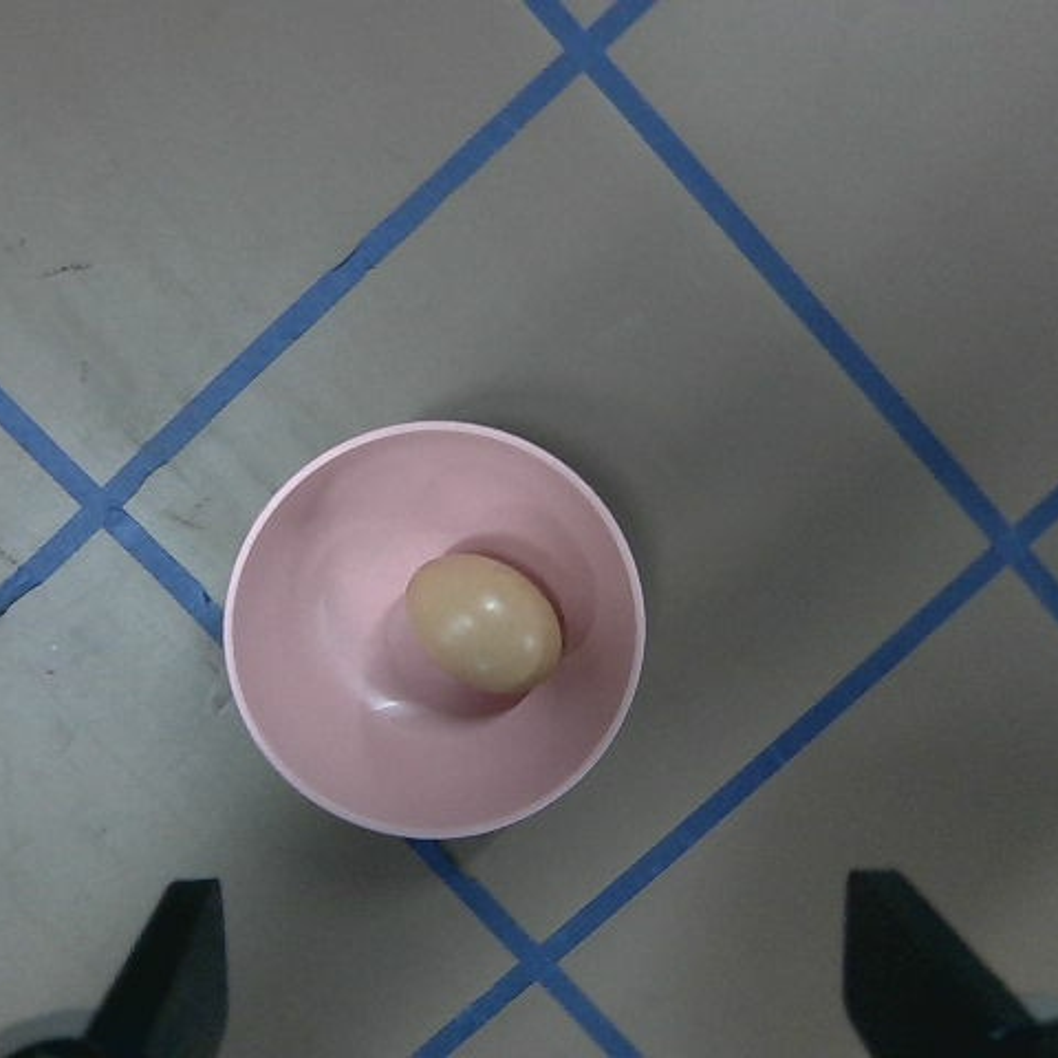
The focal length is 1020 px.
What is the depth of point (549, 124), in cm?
36.9
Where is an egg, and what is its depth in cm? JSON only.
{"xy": [488, 627], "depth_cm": 34.7}
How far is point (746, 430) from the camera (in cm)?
37.9
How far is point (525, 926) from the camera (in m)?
0.395
